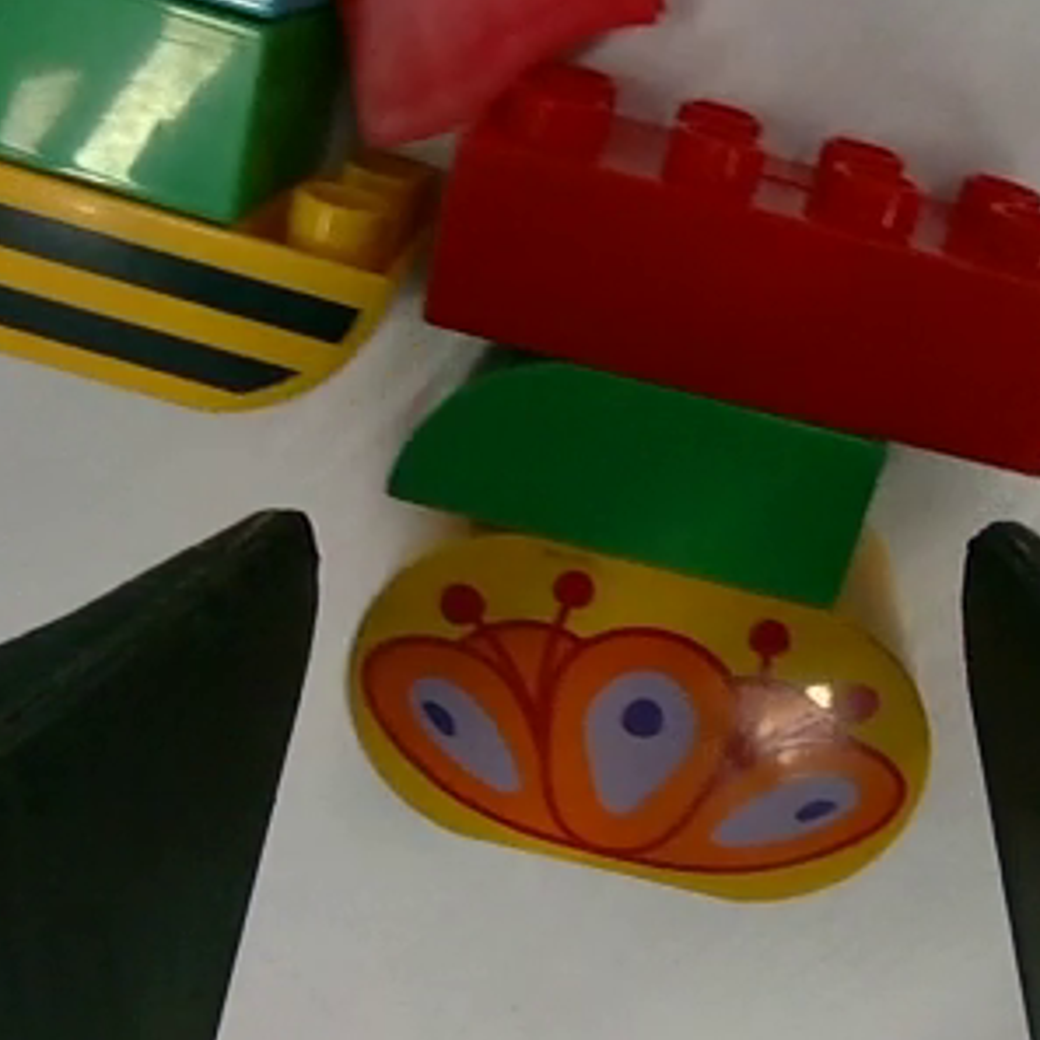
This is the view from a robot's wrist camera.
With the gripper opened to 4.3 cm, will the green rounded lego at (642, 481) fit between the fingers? Yes.
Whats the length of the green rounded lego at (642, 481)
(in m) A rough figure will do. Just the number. 0.04
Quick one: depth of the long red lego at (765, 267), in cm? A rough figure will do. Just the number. 13
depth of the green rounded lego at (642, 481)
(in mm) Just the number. 137
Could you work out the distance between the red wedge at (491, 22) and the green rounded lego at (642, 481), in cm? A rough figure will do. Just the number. 5
